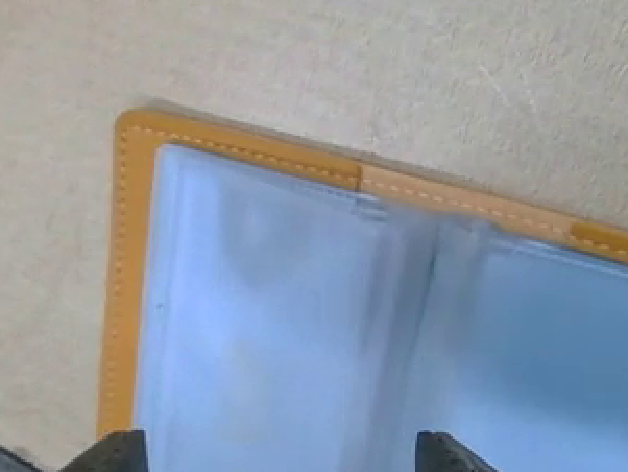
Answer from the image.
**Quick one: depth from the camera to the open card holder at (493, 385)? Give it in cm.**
18.3 centimeters

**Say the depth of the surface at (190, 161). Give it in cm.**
19.8 centimeters

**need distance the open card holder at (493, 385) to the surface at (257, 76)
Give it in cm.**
8.1 centimeters

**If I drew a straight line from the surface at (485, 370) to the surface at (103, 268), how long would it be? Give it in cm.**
9.8 centimeters

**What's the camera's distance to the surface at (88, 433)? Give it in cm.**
24.1 centimeters

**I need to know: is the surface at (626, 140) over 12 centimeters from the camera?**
yes

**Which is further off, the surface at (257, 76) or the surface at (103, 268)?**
the surface at (103, 268)

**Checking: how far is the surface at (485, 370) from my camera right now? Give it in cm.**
18.3 centimeters

